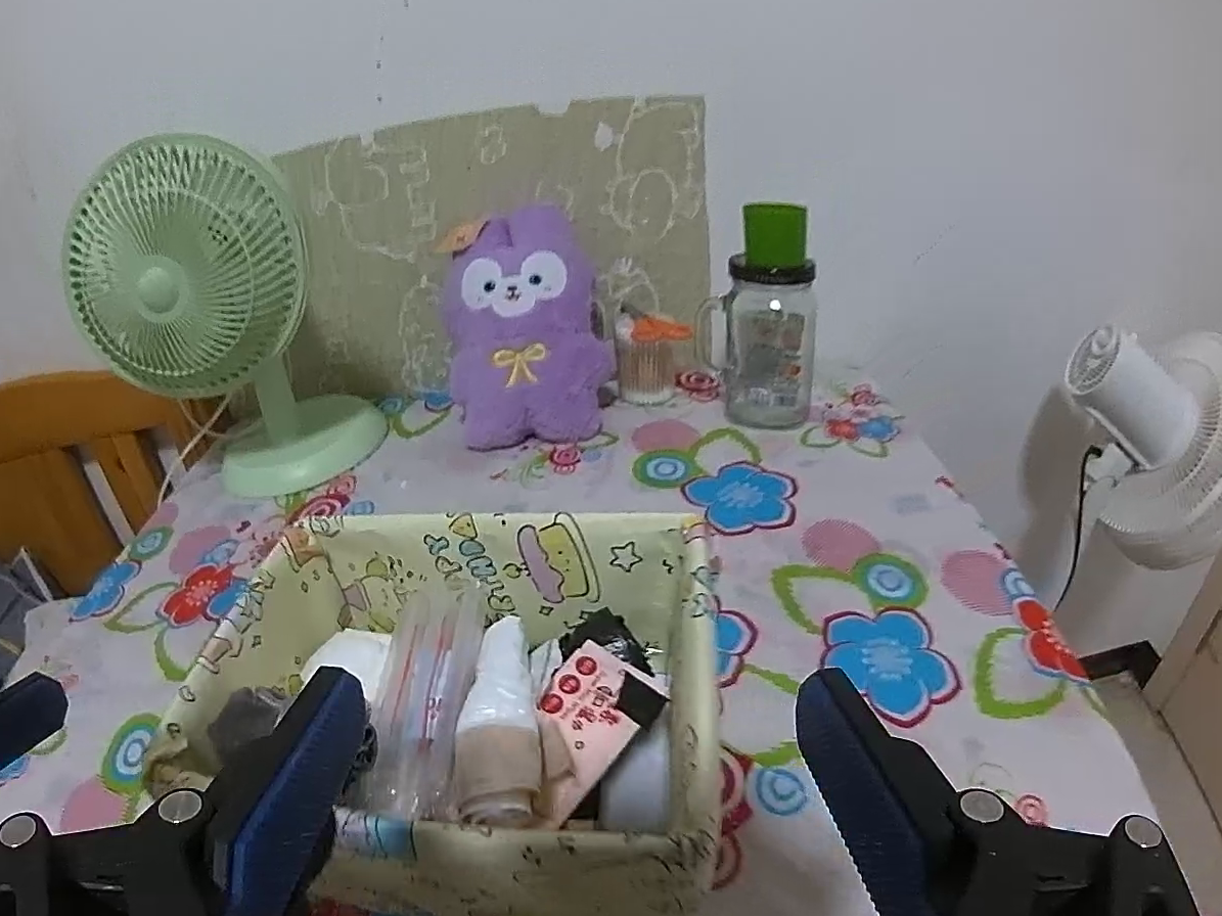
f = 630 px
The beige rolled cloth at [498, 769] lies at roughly 18.6 cm from the camera.
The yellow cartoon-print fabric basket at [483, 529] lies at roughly 27.5 cm from the camera.
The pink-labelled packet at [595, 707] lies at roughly 23.0 cm from the camera.
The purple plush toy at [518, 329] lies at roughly 49.5 cm from the camera.
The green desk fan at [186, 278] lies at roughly 35.5 cm from the camera.
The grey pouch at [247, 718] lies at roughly 18.9 cm from the camera.
